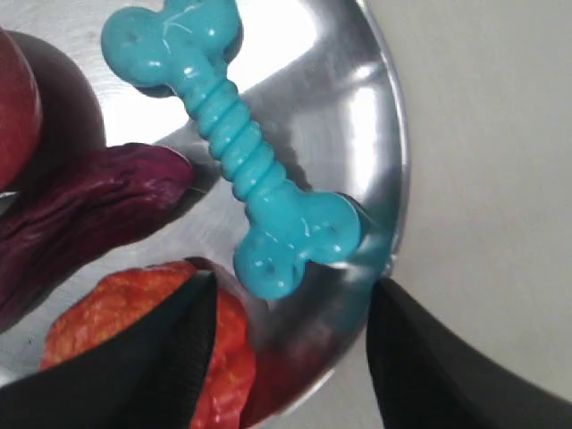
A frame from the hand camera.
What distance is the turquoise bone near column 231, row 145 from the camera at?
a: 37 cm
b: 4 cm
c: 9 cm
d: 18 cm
d: 18 cm
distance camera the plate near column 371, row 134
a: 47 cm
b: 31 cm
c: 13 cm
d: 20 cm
d: 20 cm
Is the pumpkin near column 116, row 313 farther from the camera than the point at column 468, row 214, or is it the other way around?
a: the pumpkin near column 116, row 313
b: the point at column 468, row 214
b: the point at column 468, row 214
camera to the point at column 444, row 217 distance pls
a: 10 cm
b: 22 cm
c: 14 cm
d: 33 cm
b: 22 cm
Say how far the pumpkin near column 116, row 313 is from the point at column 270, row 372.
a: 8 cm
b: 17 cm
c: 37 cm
a: 8 cm
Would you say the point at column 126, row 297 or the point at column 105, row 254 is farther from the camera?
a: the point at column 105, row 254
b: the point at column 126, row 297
a: the point at column 105, row 254
